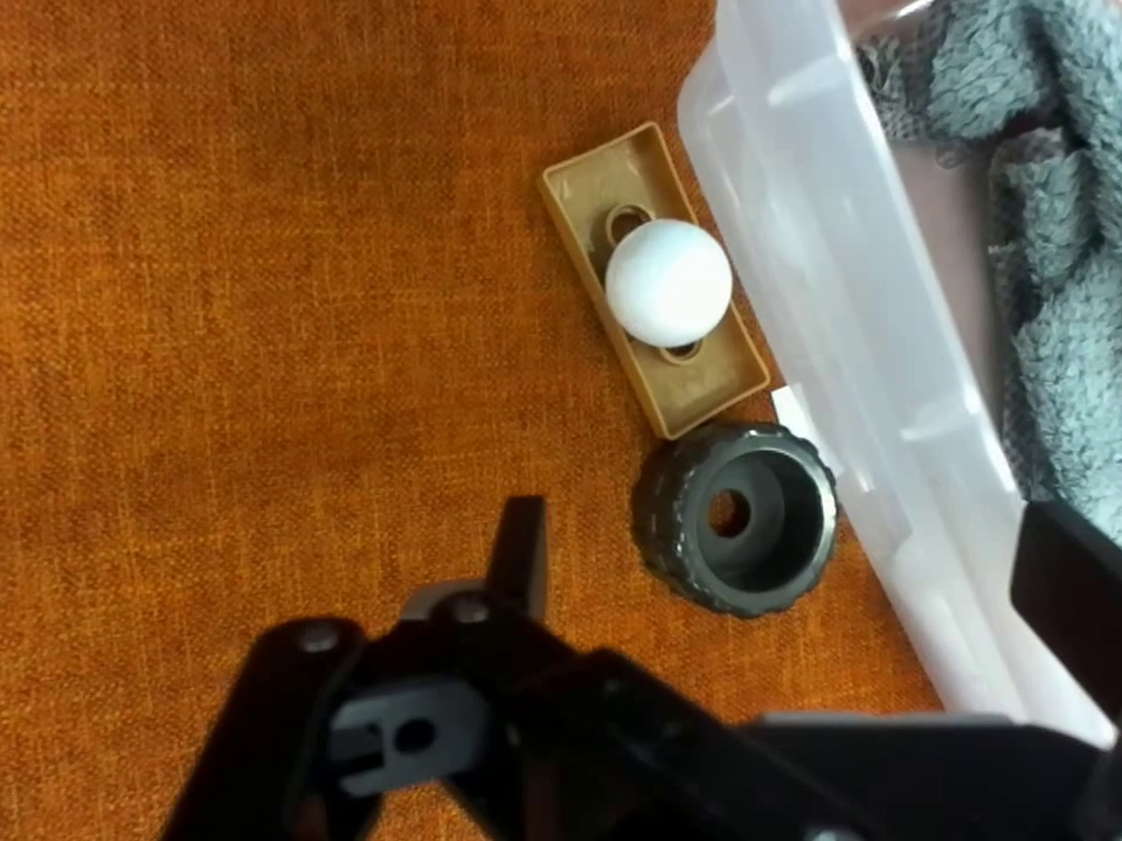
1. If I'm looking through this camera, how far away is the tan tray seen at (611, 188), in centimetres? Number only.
26.5
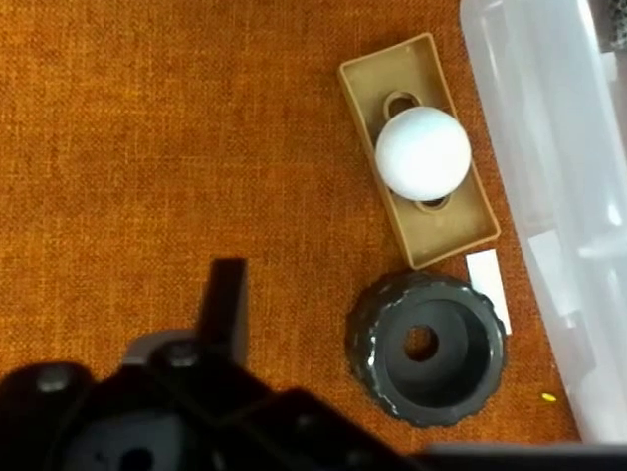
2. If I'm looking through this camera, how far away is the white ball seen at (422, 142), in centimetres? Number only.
27.5
